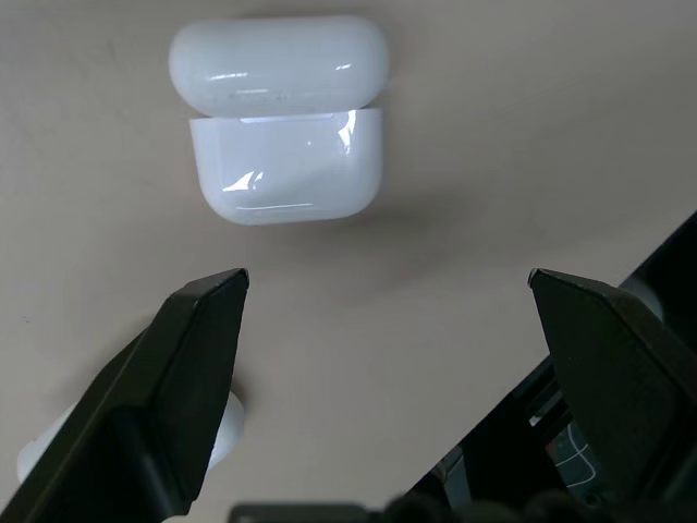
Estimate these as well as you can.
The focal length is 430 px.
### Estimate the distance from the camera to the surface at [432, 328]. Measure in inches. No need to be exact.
6 inches.

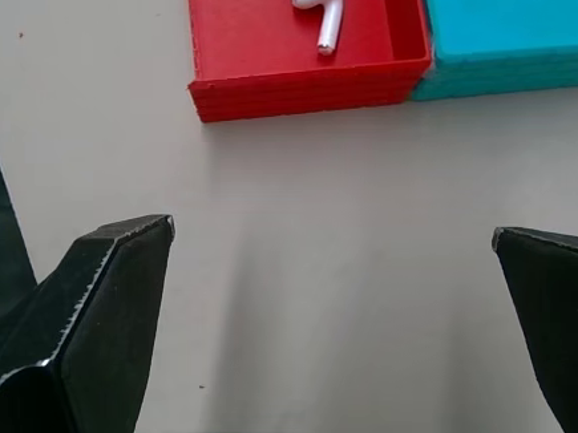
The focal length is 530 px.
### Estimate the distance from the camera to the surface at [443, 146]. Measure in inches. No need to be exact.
7 inches.

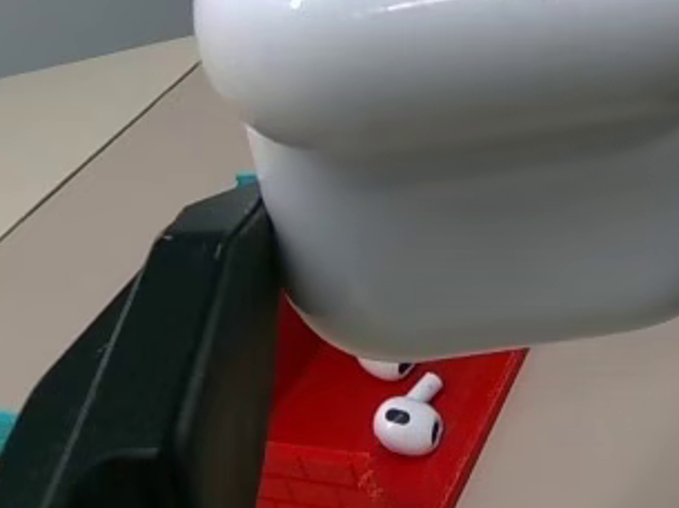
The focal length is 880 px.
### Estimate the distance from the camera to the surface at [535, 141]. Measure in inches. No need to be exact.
3 inches.

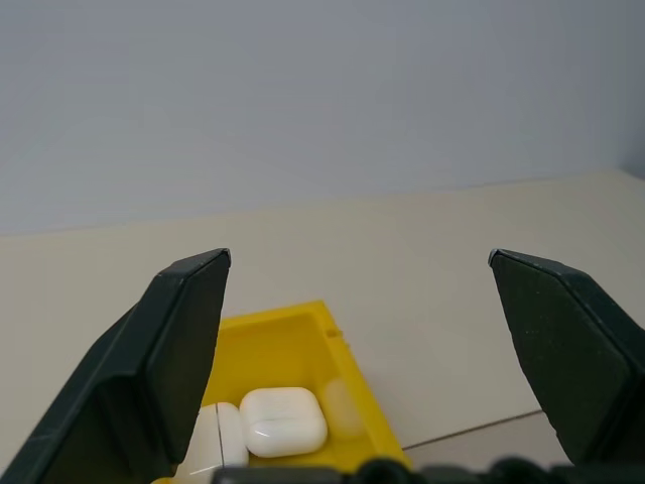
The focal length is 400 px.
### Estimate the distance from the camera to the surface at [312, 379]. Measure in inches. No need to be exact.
10 inches.

